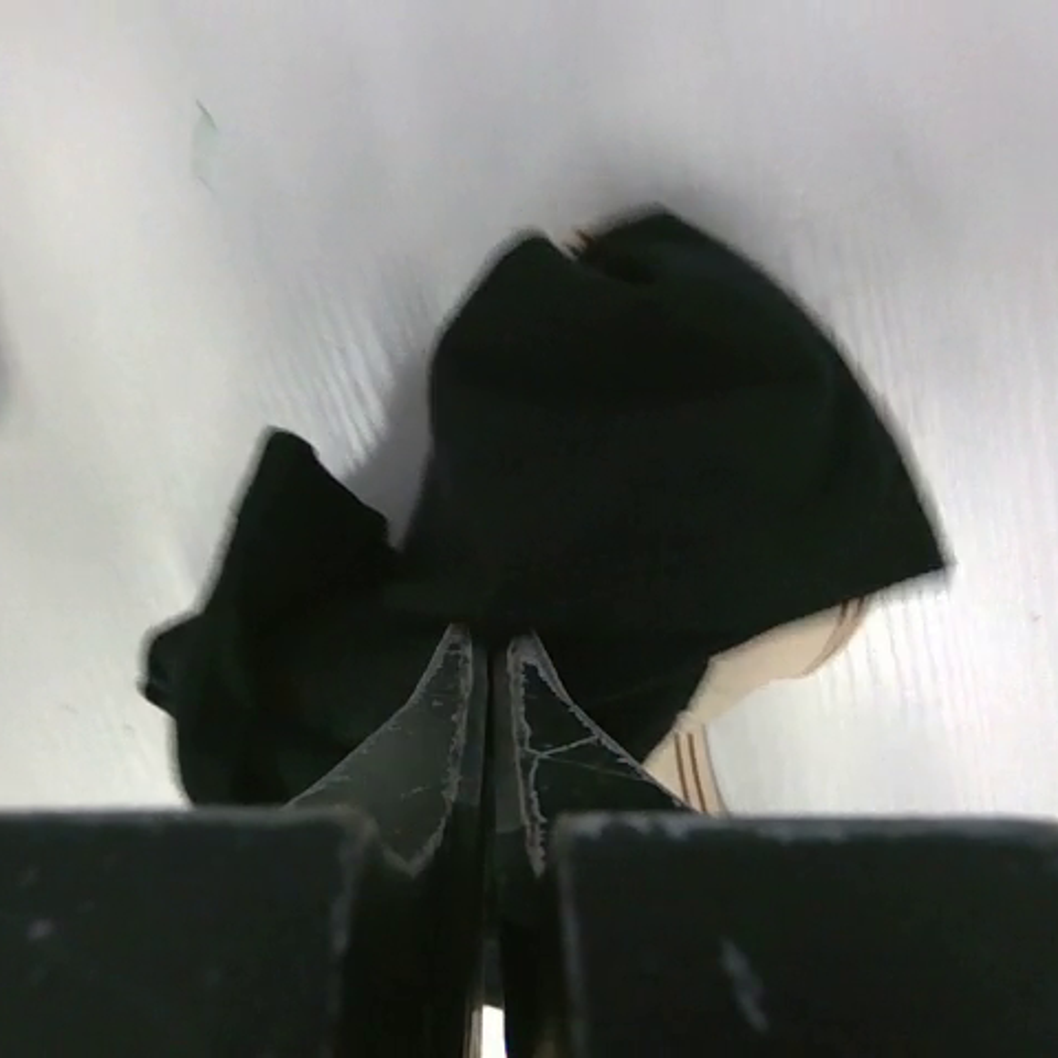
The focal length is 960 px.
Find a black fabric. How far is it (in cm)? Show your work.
Pixel: (671, 501)
Opposite edges: (178, 750), (830, 341)
Span in pixels = sqrt((830 - 178)**2 + (750 - 341)**2) = 770 px
Physical span ~ 15.2 cm
Depth = focal length * physical span / span in pixels = 960 * 15.2 / 770 = 19.0 cm
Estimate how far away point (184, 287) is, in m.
0.244
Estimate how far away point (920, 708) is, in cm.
24.1
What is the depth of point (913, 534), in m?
0.176
